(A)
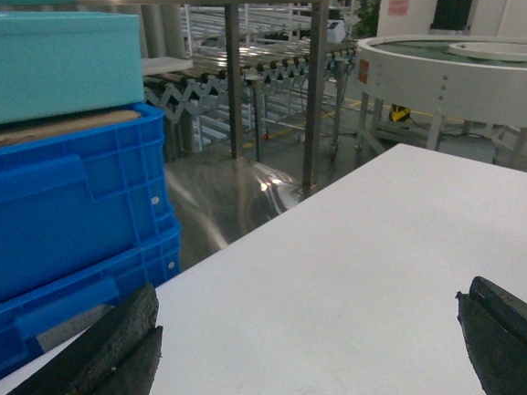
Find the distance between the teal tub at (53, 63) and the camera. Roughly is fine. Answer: It's about 42 centimetres away.
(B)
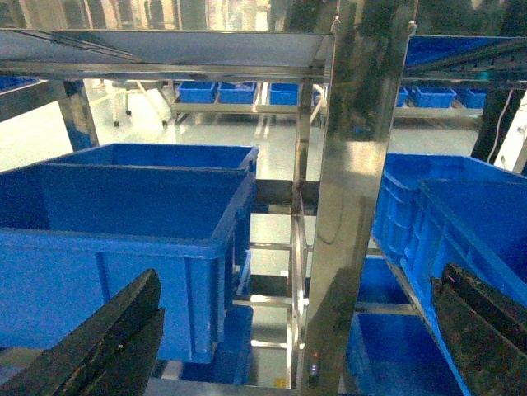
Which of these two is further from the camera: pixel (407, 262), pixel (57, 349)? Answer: Pixel (407, 262) is further.
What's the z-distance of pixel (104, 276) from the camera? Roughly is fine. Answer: 37 centimetres or so.
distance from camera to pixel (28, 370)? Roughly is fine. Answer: The depth is 6 centimetres.
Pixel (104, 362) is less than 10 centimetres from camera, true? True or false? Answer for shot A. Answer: true
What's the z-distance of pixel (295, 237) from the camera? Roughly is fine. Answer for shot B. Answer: Depth: 77 centimetres.
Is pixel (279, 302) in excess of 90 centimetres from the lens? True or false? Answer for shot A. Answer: false
